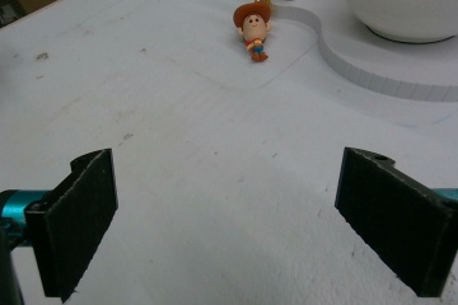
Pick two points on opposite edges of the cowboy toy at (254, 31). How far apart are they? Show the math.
Actual size ~ 3.2 cm
Endpoints: (238, 31), (269, 31)
Size in the image = 269 - 238 = 31 px
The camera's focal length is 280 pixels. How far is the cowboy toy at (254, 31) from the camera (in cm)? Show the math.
Depth = focal length * actual size / size in the image = 280 * 3.2 / 31 = 28.9 cm
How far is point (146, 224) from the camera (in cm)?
18.6
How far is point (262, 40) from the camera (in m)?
0.285
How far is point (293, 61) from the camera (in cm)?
26.9
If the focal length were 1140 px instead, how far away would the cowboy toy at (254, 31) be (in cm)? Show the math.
Depth = focal length * actual size / size in the image = 1140 * 3.2 / 31 = 117.7 cm
